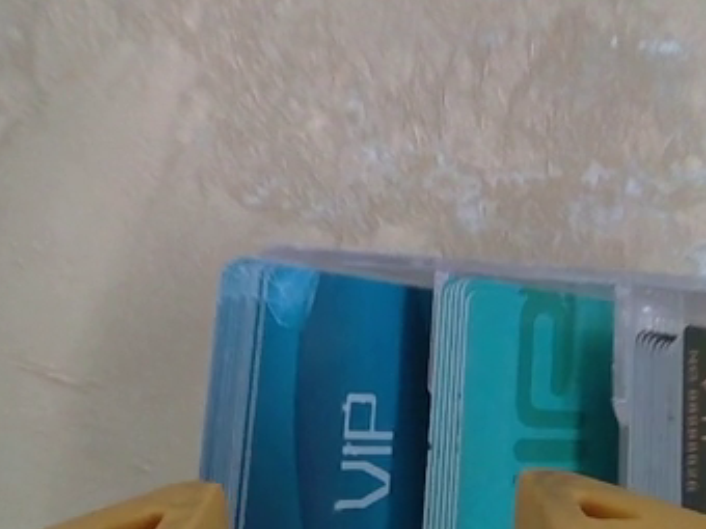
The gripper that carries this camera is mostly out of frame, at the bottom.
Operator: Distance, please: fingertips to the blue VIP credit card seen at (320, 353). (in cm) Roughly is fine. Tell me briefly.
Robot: Looks like 5 cm.
